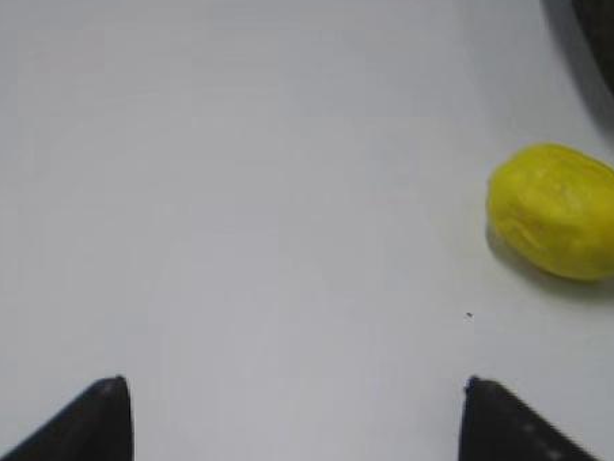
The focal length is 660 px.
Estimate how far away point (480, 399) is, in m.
0.108
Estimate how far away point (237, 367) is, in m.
0.354
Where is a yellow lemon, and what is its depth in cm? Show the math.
Pixel: (560, 207)
Edge pixels: (537, 264), (602, 165)
Apparent span = sqrt((602 - 537)^2 + (264 - 165)^2) = 118 px
Actual span: about 5.9 cm
Distance = focal length * actual span / apparent span = 660 * 5.9 / 118 = 33.0 cm
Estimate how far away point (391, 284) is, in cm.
37.7
